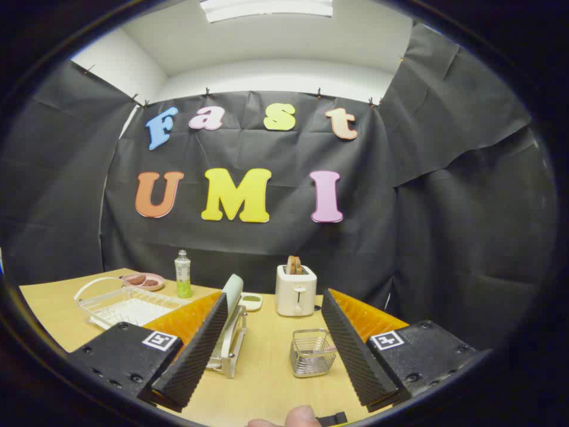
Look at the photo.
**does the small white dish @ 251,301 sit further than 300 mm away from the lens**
Yes.

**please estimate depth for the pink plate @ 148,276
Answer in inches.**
27 in.

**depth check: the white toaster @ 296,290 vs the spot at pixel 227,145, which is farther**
The spot at pixel 227,145.

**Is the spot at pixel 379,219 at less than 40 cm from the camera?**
No.

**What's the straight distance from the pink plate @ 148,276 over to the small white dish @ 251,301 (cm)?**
54 cm.

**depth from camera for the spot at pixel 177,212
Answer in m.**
0.87 m.

